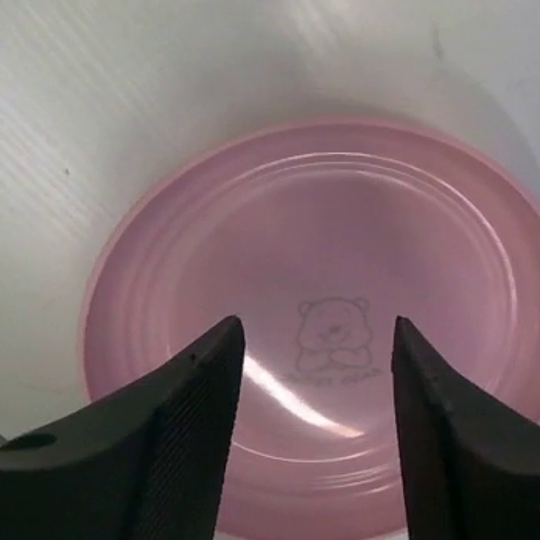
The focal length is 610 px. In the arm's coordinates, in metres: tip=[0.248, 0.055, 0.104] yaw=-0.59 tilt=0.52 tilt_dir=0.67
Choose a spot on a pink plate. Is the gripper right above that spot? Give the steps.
Pink plate: pixel (319, 229)
Spot straight below the gripper: (283, 208)
Error right in the picture ~ 0.014 m
Error up in the picture ~ -0.010 m
Picture right, in the arm's axes = (cos(yaw), sin(yaw)) = (cos(-0.59), sin(-0.59)) = (0.831, -0.556)
Picture up, in the arm's axes = (-sin(yaw), cos(yaw)) = (0.556, 0.831)
Move = error right * picture right + error up * picture up = 0.014 * (0.831, -0.556) + (-0.010) * (0.556, 0.831) = (0.006, -0.016) m
New position = tip + move = (0.248, 0.055) + (0.006, -0.016) = (0.254, 0.039) m
Length of the move = sqrt(0.006**2 + (-0.016)**2) = 0.017 m
Lined up (within 0.02 m)? 0.017 < 0.02, so yes
